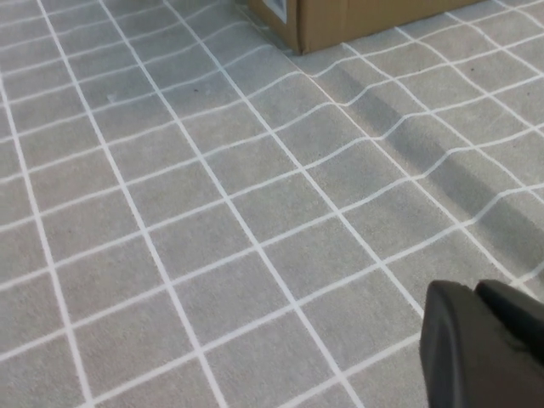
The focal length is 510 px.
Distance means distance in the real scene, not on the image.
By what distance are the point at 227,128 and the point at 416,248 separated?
5.53 inches

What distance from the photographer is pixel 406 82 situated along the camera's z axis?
34.5 cm

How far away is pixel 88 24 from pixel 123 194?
205mm

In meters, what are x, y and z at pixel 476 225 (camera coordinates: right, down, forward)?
(0.104, 0.005, 0.260)

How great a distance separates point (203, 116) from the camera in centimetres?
33.4

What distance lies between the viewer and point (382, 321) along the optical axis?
228 millimetres

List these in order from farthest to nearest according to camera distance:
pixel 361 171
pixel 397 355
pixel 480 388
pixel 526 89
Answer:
pixel 526 89, pixel 361 171, pixel 397 355, pixel 480 388

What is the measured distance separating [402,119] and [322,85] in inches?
2.40

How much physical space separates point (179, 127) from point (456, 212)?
173 mm

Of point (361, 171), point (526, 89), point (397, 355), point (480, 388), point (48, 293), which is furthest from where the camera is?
point (526, 89)

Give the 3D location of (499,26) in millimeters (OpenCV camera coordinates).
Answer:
(172, -141, 388)

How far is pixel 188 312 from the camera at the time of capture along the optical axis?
238mm

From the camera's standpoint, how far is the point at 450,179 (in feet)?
0.924

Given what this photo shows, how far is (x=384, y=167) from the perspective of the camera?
29.2cm

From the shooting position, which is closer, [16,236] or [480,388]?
[480,388]

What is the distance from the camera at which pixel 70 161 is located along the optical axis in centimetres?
31.2

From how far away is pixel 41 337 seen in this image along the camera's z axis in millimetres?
233

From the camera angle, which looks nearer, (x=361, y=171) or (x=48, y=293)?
(x=48, y=293)

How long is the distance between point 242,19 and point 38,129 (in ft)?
0.576

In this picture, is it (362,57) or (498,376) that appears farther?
(362,57)

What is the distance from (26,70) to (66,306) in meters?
0.218

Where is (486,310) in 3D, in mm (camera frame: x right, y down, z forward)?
(40, 18, 96)

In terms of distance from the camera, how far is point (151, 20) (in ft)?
1.378
